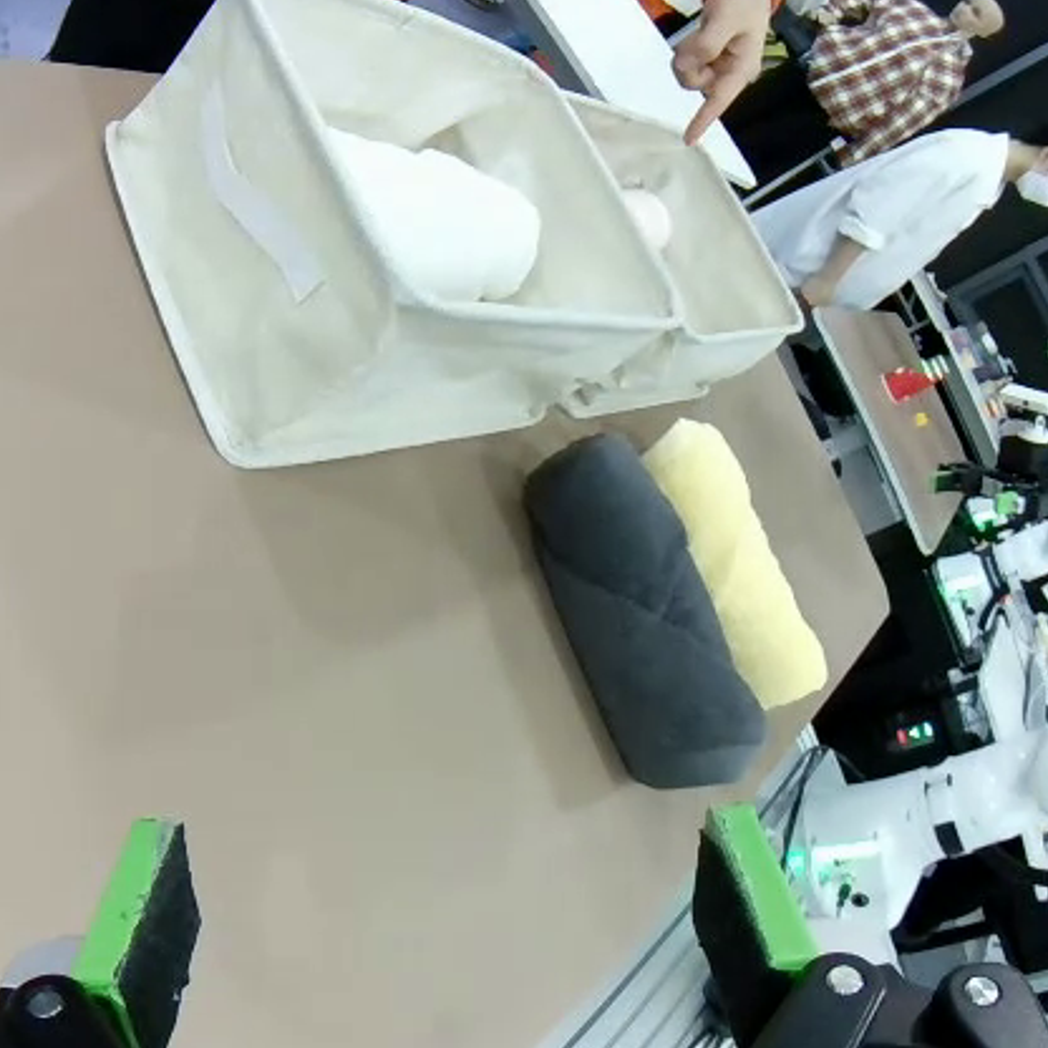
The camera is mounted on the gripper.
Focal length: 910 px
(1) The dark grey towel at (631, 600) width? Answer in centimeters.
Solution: The dark grey towel at (631, 600): about 8.5 centimeters.
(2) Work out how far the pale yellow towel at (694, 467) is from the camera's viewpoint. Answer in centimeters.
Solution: 64.0 centimeters, roughly.
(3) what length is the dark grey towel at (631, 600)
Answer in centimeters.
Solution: I'd say 21.3 centimeters.
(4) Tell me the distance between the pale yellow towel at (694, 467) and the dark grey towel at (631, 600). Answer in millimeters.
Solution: About 174 millimeters, straight-line.
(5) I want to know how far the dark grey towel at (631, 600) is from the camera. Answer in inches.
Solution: Roughly 20.3 inches from the viewpoint.
